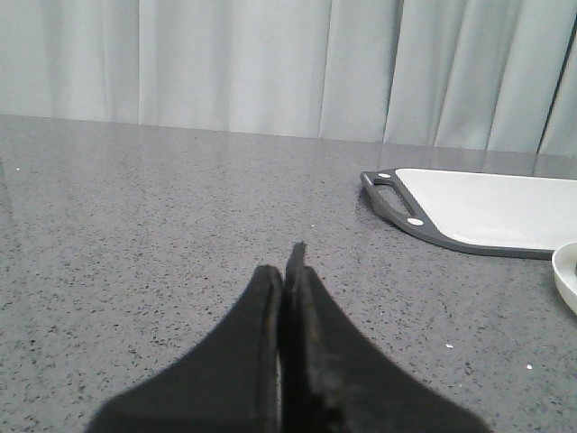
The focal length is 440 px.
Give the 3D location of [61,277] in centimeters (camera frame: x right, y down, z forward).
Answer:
(-15.6, 5.5, 30.5)

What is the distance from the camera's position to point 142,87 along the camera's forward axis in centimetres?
75.6

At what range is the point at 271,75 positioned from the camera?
75.5 cm

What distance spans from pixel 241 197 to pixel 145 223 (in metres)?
0.114

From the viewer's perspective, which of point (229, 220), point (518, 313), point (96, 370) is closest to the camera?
point (96, 370)

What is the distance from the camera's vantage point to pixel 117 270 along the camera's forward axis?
31.9 cm

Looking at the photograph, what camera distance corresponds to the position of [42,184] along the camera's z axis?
1.542ft

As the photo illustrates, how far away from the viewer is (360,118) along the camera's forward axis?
2.578 ft

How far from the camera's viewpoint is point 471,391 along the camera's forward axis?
232 millimetres

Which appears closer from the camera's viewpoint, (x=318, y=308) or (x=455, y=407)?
(x=455, y=407)

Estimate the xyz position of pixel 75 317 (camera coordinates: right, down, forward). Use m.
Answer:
(-0.128, 0.072, 0.266)

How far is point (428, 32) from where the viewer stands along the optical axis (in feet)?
2.409

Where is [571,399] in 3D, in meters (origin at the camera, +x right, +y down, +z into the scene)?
(0.147, 0.106, 0.231)

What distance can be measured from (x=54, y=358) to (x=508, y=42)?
800 mm

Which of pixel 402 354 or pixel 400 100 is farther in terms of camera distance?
pixel 400 100

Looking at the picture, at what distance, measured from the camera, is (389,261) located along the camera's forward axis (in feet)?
1.187

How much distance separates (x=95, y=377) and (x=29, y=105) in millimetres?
692

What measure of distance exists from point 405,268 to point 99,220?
26.7 cm

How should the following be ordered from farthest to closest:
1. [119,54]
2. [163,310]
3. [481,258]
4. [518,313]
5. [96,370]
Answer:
[119,54] > [481,258] > [518,313] > [163,310] > [96,370]

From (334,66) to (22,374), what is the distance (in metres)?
0.650

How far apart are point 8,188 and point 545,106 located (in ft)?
2.677

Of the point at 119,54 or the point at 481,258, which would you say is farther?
the point at 119,54

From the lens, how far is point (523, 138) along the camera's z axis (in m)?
0.799
